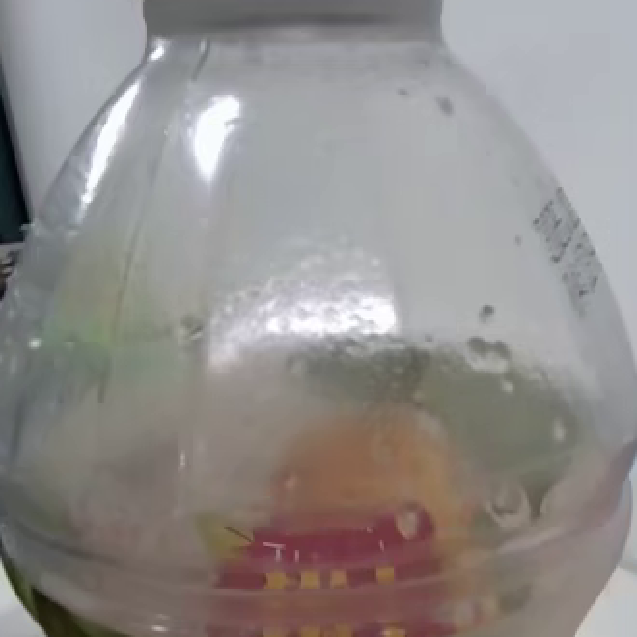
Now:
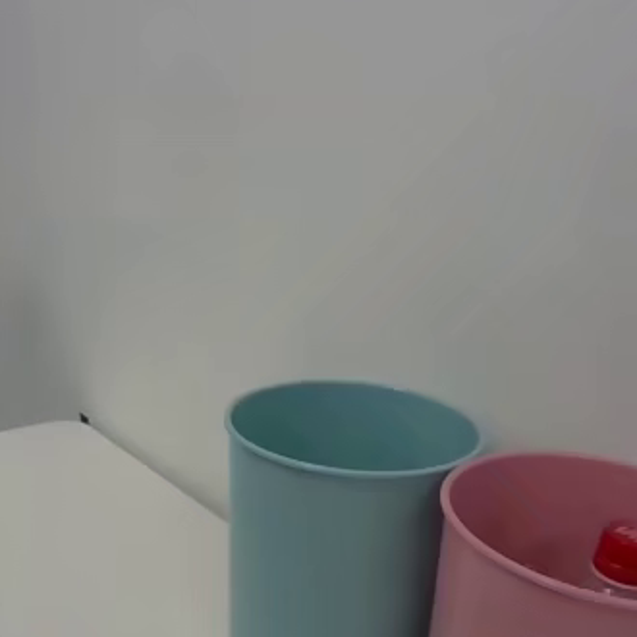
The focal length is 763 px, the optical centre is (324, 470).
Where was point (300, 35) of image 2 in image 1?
out of view
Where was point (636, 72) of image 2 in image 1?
out of view
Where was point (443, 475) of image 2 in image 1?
out of view
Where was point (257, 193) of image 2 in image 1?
[600, 171]
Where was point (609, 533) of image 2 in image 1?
out of view
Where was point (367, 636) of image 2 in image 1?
out of view
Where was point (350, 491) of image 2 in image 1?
out of view
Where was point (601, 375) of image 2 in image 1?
out of view
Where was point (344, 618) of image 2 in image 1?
out of view
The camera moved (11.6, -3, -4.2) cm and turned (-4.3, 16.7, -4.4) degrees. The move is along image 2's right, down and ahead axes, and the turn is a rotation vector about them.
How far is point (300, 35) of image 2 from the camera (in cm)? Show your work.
In image 1: out of view, so can't triangulate
Estimated depth ≈ 57.2 cm
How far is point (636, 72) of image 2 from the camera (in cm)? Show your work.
In image 1: out of view, so can't triangulate
Estimated depth ≈ 39.7 cm
